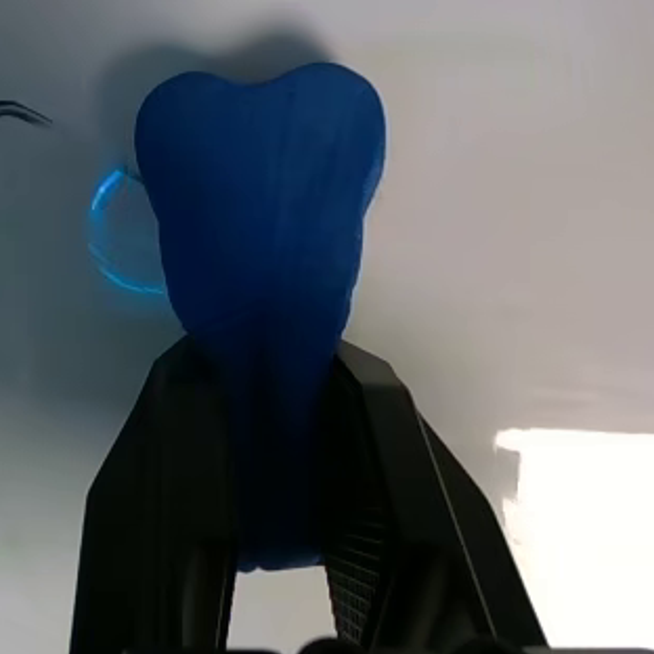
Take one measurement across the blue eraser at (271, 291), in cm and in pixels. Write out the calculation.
Real span ≈ 7.2 cm
Opposite edges: (256, 85), (293, 566)
Span in pixels = sqrt((293 - 256)^2 + (566 - 85)^2) = 482 px
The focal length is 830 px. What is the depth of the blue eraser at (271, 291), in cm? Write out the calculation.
Depth = focal length * real span / span in pixels = 830 * 7.2 / 482 = 12.4 cm
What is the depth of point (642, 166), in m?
0.149
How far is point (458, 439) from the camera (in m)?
0.165
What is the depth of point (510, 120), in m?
0.145
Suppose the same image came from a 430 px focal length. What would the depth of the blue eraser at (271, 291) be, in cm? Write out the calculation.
Depth = focal length * real span / span in pixels = 430 * 7.2 / 482 = 6.4 cm
